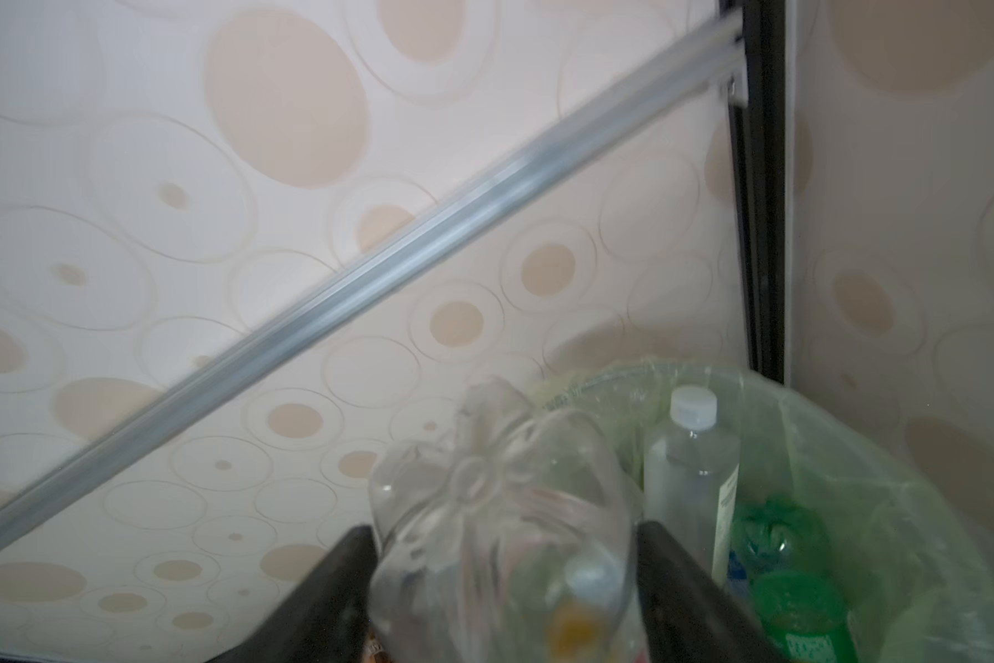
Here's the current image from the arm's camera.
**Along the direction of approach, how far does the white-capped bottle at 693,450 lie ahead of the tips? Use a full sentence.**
The axial distance from the jaws to the white-capped bottle at 693,450 is 14.4 centimetres.

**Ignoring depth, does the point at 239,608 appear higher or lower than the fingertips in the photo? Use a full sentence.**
In the photo, the point at 239,608 appears lower than the fingertips.

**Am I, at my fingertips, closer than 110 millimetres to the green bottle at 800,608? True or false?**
False

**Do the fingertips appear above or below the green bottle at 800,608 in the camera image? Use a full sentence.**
In the camera image, the fingertips are above the green bottle at 800,608.

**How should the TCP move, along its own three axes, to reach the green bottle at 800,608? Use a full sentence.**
Using the gripper's own axes, the move from the fingertips to the green bottle at 800,608 is 19.7 centimetres to the right, 17.6 centimetres down and 7.9 centimetres forward.

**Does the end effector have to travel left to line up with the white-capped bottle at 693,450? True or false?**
False

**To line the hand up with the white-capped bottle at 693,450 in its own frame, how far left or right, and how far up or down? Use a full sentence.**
The in-plane displacement from the gripper axis to the white-capped bottle at 693,450 amounts to 14.0 centimetres to the right and 10.9 centimetres down.

